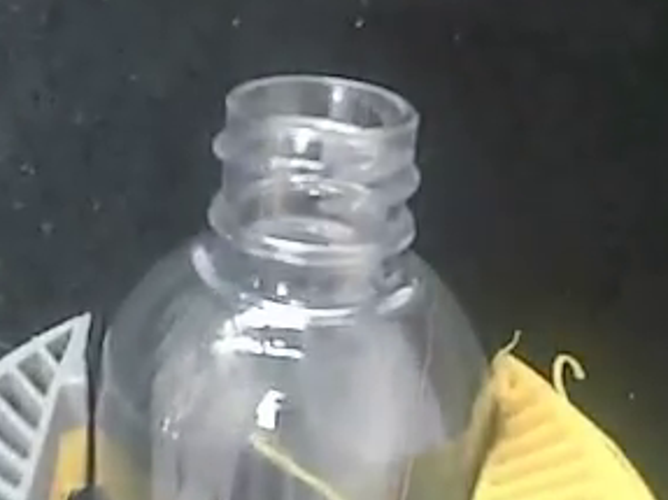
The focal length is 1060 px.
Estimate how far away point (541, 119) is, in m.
0.132
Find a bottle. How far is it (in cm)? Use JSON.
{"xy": [292, 415], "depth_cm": 9.9}
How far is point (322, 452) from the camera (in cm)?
9.9
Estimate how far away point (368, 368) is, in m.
0.101
